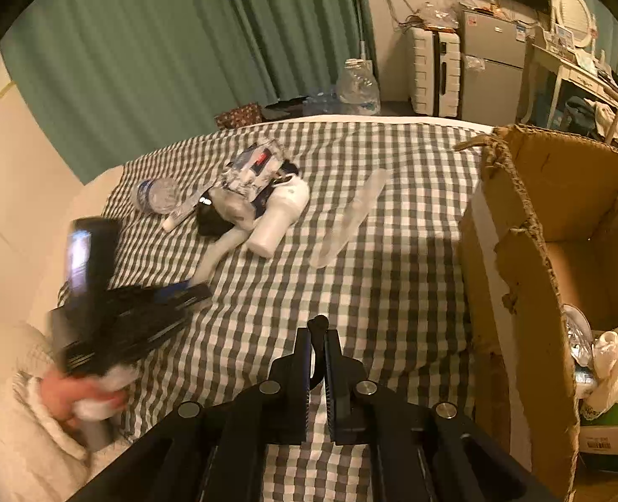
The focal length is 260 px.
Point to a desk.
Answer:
(578, 83)

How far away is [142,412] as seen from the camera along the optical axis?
219mm

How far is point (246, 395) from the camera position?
0.070 metres

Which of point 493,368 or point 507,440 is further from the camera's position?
point 493,368

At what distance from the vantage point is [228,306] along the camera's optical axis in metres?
0.271

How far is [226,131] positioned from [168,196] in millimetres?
170

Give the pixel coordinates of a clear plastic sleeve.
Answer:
(350, 222)

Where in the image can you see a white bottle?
[280, 218]

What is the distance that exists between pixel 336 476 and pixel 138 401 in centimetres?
24.4

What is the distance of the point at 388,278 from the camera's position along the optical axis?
0.789 ft

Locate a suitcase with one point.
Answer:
(437, 70)

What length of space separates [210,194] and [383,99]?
6.024ft

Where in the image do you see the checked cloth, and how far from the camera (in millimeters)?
[401,281], 236 millimeters

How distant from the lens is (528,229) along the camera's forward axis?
0.087 meters

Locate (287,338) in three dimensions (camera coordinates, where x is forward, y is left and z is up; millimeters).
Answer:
(235, 20, -82)

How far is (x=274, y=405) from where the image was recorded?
0.070m

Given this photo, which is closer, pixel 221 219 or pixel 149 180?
pixel 221 219

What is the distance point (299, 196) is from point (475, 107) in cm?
154.5

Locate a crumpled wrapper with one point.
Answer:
(253,167)

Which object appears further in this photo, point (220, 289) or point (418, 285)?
point (220, 289)

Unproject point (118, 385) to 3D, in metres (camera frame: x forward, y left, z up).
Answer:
(0.136, 0.144, -0.097)

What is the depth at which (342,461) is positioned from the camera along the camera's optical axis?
0.160 m

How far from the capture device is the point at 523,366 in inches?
3.36
